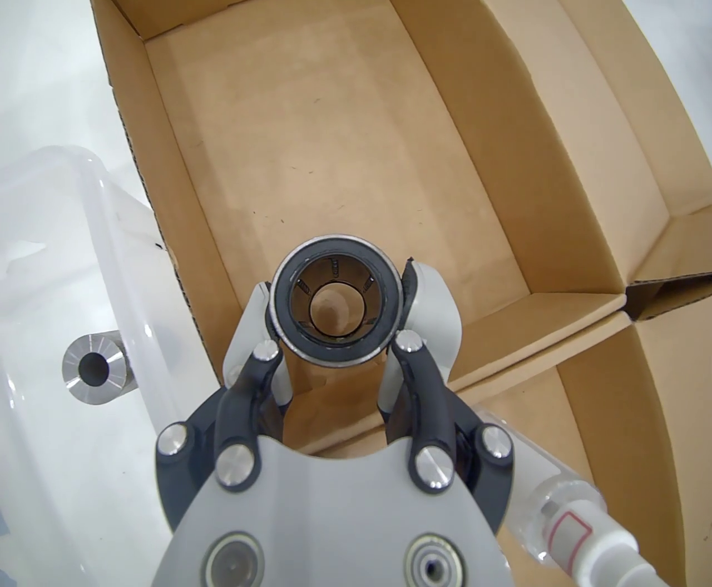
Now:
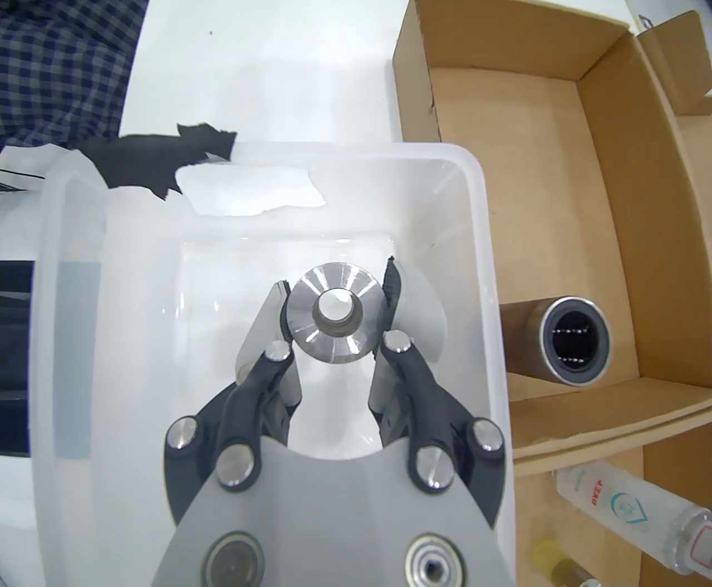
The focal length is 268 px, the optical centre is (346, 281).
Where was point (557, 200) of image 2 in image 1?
[369, 123]
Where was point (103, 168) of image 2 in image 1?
out of view
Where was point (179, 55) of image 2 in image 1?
out of view
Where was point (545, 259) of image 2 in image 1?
[369, 198]
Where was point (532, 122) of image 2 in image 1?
[319, 40]
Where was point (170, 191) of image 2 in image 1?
out of view
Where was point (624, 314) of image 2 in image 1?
[490, 229]
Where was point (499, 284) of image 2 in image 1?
hidden
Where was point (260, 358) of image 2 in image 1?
on the gripper
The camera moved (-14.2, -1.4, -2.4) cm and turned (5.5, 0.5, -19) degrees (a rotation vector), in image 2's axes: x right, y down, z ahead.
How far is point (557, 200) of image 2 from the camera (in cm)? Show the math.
Same point in image 1: (369, 123)
Lens distortion: too large to triangulate
Depth ≈ 23.1 cm
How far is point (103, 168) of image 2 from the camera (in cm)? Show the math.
Same point in image 1: out of view, so can't triangulate
Depth ≈ 11.5 cm
